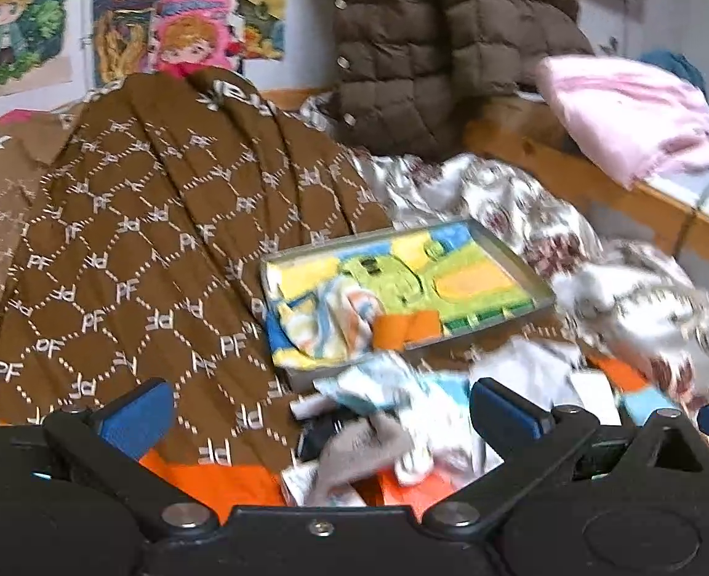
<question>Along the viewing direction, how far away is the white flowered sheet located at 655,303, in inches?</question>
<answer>19.7</answer>
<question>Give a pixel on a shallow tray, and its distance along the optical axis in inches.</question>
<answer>462,277, 26.7 inches</answer>
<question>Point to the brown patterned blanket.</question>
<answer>120,247</answer>
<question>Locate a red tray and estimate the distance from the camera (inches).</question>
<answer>red tray not visible</answer>
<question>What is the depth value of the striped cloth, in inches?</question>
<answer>21.2</answer>
